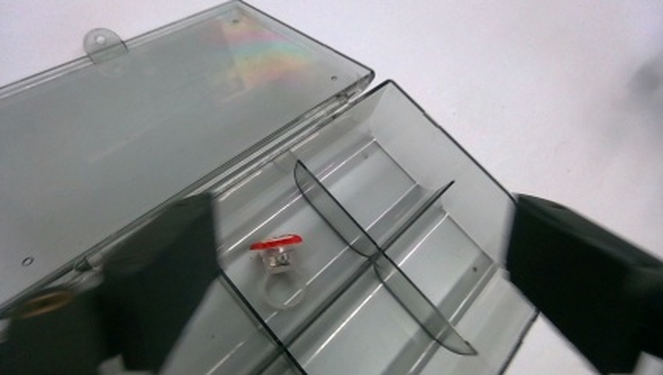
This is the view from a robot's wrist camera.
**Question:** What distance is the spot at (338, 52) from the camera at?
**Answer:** Approximately 23.7 cm.

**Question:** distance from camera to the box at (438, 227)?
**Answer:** The camera is 19.6 cm from the box at (438, 227).

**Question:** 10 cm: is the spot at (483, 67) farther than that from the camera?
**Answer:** yes

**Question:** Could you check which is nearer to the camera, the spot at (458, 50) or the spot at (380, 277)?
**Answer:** The spot at (380, 277), it seems.

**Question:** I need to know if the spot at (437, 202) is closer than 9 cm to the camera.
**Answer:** no

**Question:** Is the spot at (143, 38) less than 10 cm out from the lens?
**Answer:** no

